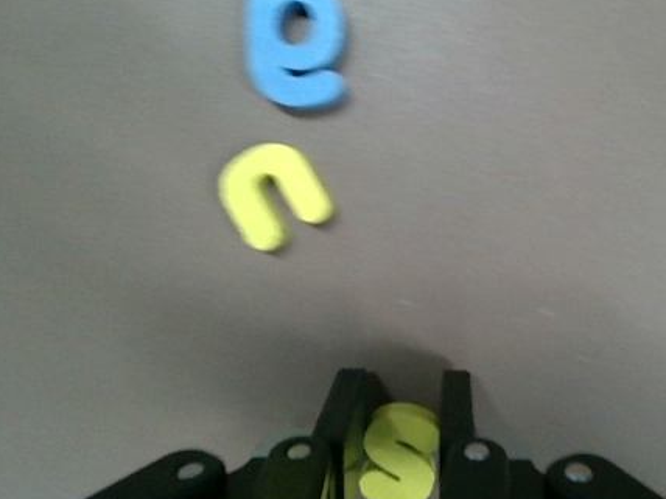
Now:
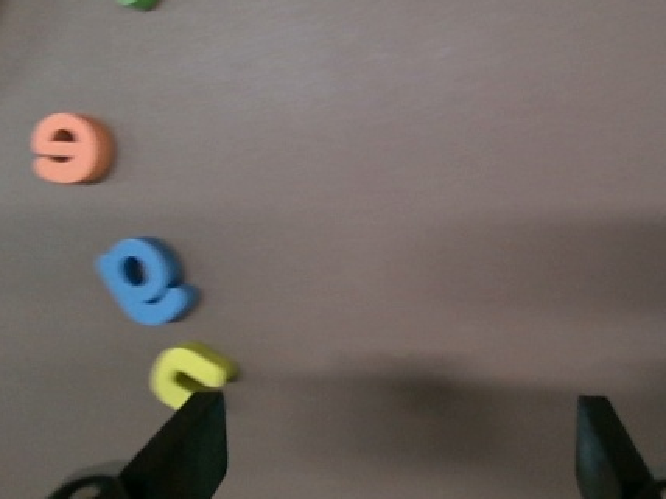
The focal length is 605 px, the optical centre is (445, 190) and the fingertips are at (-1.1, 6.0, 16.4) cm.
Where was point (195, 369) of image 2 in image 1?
[294, 187]
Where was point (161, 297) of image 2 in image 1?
[308, 74]
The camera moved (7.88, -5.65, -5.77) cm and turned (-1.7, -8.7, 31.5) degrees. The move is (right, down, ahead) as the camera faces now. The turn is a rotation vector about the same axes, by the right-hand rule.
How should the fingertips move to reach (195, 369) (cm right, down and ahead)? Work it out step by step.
Match in image 1: (294, 187)
Lens distortion: small
With the camera's turn undone = (294, 187) rotated by (1.7, 8.7, -31.5) degrees = (400, 223)
Disparity in x = 400 - 195 = 205 px
Pixels from centre = 400 - 445 = -45 px
Depth = (focal length × move right - pixels from centre × move ahead) / disparity = (605 × 7.88 - (-45) × (-5.77)) / 205 = (4767.4 - 259.65) / 205 = 4507.75 / 205 = 22.0 cm
Right of the camera = (x - centre x) × depth / focal length = (195 - 445) × 22.0 / 605 = -9.1 cm
Down from the camera = (y - centre y) × depth / focal length = (369 - 190) × 22.0 / 605 = 6.5 cm
Offset = (right, down, depth) - fingertips = (-9.1, 6.5, 22.0) - (-1.1, 6.0, 16.4) = (-8.0, 0.5, 5.6) cm
Would the fingertips close on that exact spot? no
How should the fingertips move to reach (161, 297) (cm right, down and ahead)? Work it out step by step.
Match in image 1: (308, 74)
Lens distortion: small
With the camera's turn undone = (308, 74) rotated by (1.7, 8.7, -31.5) degrees = (354, 122)
Disparity in x = 354 - 161 = 193 px
Pixels from centre = 354 - 445 = -91 px
Depth = (focal length × move right - pixels from centre × move ahead) / disparity = (605 × 7.88 - (-91) × (-5.77)) / 193 = (4767.4 - 525.07) / 193 = 4242.33 / 193 = 22.0 cm
Right of the camera ≈ -10.5 cm
Down from the camera ≈ 3.9 cm
Offset = (right, down, depth) - fingertips = (-10.5, 3.9, 22.0) - (-1.1, 6.0, 16.4) = (-9.4, -2.1, 5.6) cm
Would the fingertips close on that exact spot? no
